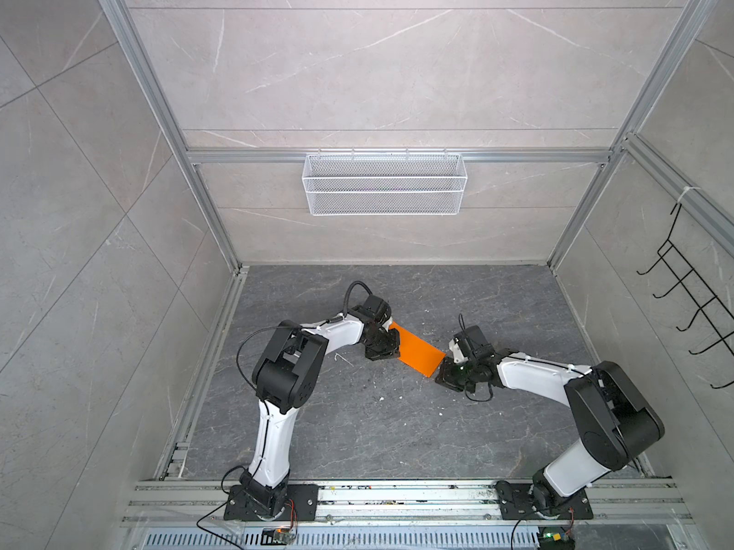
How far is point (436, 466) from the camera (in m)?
0.80
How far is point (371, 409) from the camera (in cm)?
88.8
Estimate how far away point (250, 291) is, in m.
1.16
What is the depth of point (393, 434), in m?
0.85
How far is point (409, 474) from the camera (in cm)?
79.2
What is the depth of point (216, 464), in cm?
80.6
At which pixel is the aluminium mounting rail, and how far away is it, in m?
(168, 501), 0.763 m
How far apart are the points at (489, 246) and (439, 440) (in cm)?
70.6
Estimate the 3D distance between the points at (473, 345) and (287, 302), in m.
0.65
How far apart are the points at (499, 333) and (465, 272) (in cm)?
27.1
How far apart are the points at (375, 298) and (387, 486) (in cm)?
44.5
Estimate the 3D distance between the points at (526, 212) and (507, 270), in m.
0.22
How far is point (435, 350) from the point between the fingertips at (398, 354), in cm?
11.4
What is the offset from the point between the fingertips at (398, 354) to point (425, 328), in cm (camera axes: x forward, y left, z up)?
6.4, -9.0, 7.2
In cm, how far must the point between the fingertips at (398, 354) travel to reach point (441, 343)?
13.9
